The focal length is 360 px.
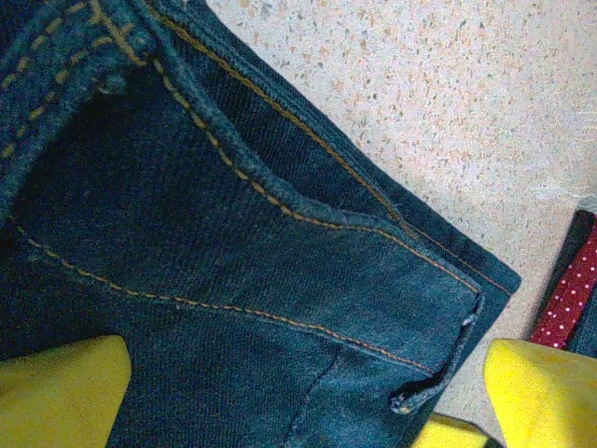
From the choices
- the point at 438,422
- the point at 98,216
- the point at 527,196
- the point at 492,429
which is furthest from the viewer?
the point at 492,429

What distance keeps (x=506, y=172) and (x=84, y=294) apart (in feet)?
0.867

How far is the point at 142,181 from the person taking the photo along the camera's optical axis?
0.097 metres

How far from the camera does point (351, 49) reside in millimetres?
144

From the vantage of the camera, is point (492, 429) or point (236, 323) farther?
point (492, 429)

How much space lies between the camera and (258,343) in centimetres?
13.7

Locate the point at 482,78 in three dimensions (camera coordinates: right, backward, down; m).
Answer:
(0.106, -0.207, -0.083)

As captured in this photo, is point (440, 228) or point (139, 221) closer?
point (139, 221)

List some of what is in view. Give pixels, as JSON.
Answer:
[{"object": "stitched denim", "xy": [233, 261]}]

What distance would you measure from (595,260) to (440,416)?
24.6 cm

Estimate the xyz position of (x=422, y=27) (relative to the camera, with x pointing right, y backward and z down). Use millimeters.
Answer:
(57, -166, -90)

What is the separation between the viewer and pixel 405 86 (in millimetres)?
168

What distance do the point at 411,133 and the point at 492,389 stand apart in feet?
0.407

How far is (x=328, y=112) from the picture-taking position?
0.144m

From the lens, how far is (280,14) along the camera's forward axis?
0.400ft

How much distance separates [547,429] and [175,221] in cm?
9.8

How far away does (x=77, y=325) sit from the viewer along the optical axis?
0.342 feet

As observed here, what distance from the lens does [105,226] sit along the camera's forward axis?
0.097 metres
